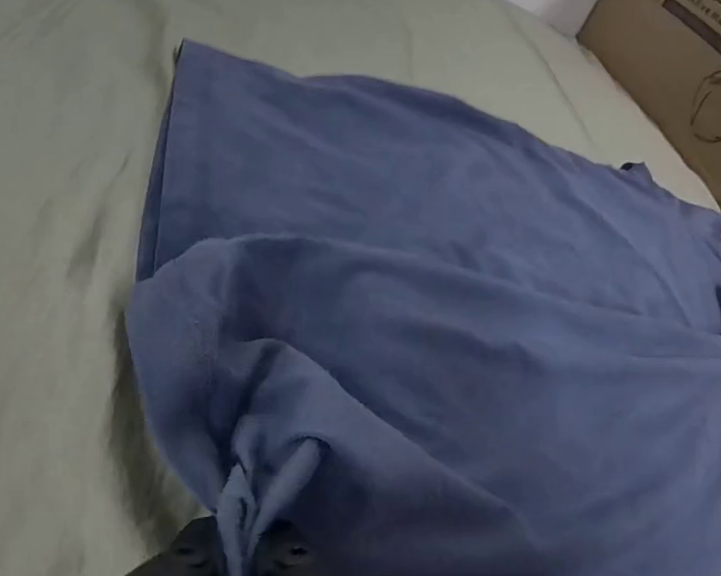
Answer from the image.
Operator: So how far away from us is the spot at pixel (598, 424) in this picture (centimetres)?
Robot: 20.9 cm
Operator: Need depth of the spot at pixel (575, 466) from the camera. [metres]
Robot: 0.190 m
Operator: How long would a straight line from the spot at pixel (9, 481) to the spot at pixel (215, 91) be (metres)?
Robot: 0.220 m
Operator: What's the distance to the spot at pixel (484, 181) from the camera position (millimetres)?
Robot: 297 mm
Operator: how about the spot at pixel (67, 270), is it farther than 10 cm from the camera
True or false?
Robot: true
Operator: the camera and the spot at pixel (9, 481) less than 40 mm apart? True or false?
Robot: false
